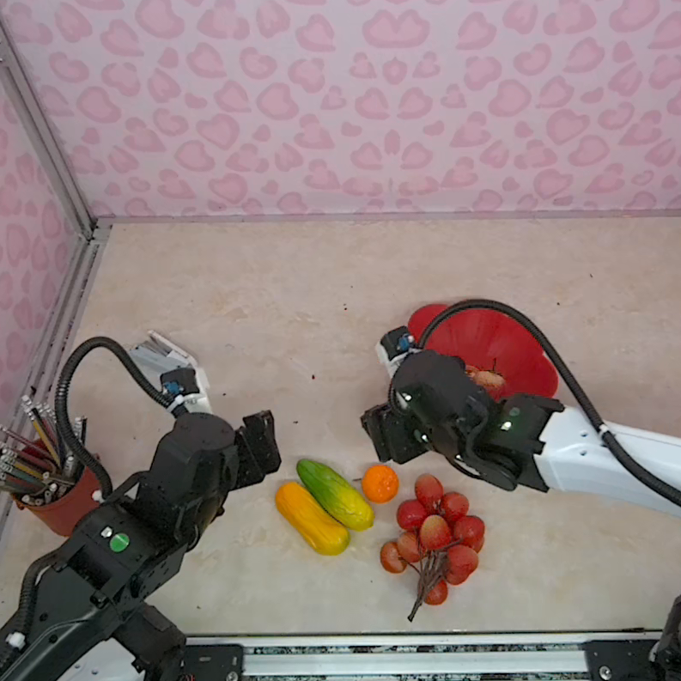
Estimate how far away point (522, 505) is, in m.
0.882
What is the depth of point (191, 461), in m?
0.560
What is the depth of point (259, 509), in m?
0.883
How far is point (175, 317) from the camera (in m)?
1.094
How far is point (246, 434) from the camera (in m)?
0.690
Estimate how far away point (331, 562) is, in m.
0.834
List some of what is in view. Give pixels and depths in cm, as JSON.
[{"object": "red lychee bunch fake fruit", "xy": [438, 539], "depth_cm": 76.6}]
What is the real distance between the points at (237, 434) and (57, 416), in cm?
19.8
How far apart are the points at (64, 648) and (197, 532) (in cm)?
13.8
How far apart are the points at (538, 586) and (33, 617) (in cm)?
59.4
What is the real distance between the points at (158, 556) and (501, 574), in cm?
47.4
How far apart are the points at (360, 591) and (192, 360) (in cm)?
42.0
